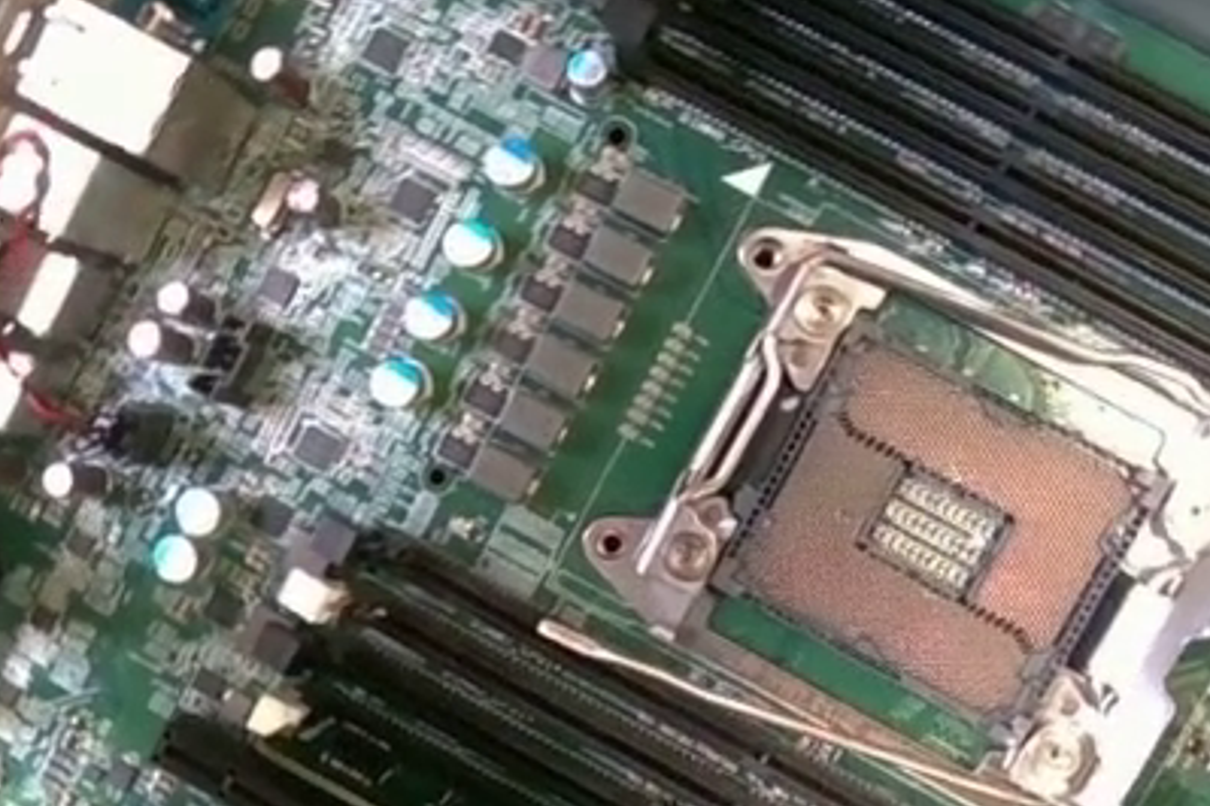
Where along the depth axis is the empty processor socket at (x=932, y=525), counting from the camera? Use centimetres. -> about 20.2 centimetres
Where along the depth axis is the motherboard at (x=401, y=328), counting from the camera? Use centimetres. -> about 20.8 centimetres
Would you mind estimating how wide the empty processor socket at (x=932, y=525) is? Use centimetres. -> about 5.8 centimetres
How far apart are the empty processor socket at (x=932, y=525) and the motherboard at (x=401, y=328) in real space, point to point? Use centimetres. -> about 9.7 centimetres
